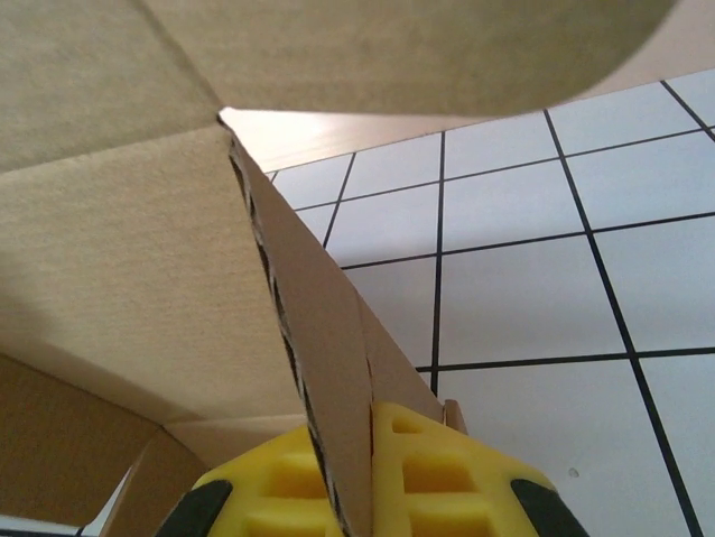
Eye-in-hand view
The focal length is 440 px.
**Question:** Relative to the camera, is the spot at pixel (x=381, y=520) nearer than the spot at pixel (x=477, y=135)?
A: No
B: Yes
**Answer:** B

**Question:** Depth estimate for the spot at pixel (x=683, y=292), please.
A: 0.236 m
B: 0.490 m
**Answer:** A

**Question:** For this image, determine the depth of the spot at pixel (x=442, y=151).
A: 1.747 m
B: 0.436 m
C: 0.873 m
**Answer:** B

**Question:** Distance of the spot at pixel (x=207, y=461) from the lens?
A: 0.226 m
B: 0.137 m
**Answer:** A

